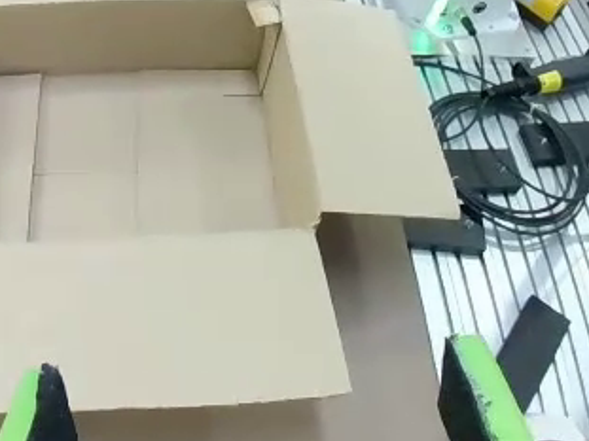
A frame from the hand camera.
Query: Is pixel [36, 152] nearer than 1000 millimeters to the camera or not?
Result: Yes
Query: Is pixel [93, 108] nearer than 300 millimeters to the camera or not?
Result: No
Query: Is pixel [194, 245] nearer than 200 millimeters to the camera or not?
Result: No
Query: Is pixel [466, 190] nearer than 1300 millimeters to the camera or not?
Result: Yes
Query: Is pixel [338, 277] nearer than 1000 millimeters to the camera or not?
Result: Yes
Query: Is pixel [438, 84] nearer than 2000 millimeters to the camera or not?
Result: Yes
